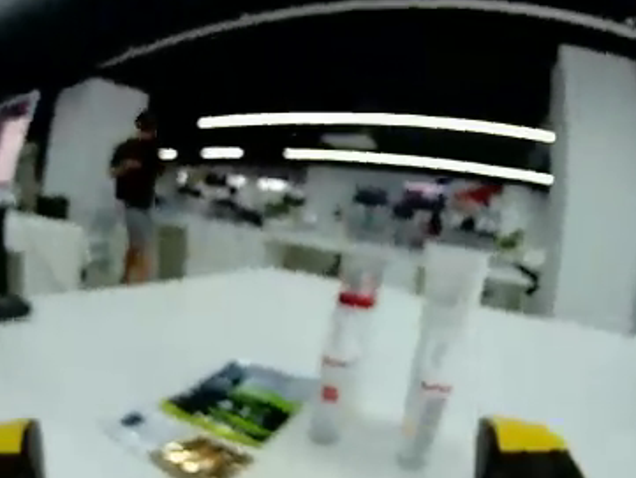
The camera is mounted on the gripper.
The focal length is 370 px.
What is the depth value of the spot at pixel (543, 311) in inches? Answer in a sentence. The camera sees the spot at pixel (543, 311) at a depth of 93.4 inches.
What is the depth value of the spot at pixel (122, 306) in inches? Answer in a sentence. The camera sees the spot at pixel (122, 306) at a depth of 24.4 inches.
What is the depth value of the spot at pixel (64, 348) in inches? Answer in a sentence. The camera sees the spot at pixel (64, 348) at a depth of 15.5 inches.
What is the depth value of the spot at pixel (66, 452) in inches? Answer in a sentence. The camera sees the spot at pixel (66, 452) at a depth of 8.2 inches.
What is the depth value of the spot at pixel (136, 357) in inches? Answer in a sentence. The camera sees the spot at pixel (136, 357) at a depth of 16.5 inches.
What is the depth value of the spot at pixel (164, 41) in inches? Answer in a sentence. The camera sees the spot at pixel (164, 41) at a depth of 129.8 inches.
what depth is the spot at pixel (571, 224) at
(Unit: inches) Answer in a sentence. From the viewpoint of this photo, the spot at pixel (571, 224) is 86.0 inches away.
